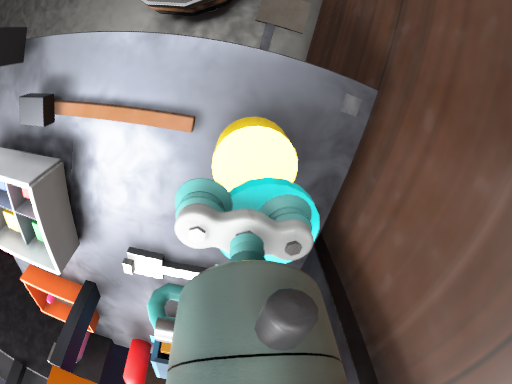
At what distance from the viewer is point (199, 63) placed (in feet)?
0.819

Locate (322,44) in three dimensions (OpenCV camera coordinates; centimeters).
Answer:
(22.9, -50.7, 67.9)

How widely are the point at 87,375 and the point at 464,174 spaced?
101.1cm

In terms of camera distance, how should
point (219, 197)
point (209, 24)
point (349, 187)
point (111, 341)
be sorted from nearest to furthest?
1. point (219, 197)
2. point (349, 187)
3. point (111, 341)
4. point (209, 24)

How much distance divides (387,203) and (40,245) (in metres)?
0.631

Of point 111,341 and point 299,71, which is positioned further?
point 111,341

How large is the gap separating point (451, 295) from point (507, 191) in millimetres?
120

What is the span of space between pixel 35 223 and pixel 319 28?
40.69 inches

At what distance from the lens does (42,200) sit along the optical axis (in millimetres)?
244

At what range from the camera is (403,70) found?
295 mm

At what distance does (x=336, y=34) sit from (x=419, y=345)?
75.8cm

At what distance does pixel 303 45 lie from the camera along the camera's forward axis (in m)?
0.921

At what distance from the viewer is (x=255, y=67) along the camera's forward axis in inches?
10.12

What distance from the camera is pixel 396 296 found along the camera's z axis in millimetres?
252

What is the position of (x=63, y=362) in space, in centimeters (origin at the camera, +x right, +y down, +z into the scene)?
(-36.6, 32.4, 25.4)

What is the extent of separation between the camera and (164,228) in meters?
0.367

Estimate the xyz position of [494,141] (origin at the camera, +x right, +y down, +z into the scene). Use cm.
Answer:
(23.9, -5.1, 14.5)

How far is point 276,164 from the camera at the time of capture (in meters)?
0.269

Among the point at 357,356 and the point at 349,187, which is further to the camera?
the point at 349,187

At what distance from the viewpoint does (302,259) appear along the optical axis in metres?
0.422

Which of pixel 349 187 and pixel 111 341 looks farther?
pixel 111 341

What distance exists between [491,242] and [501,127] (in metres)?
0.114

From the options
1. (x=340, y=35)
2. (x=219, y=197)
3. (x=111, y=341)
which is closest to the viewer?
(x=219, y=197)
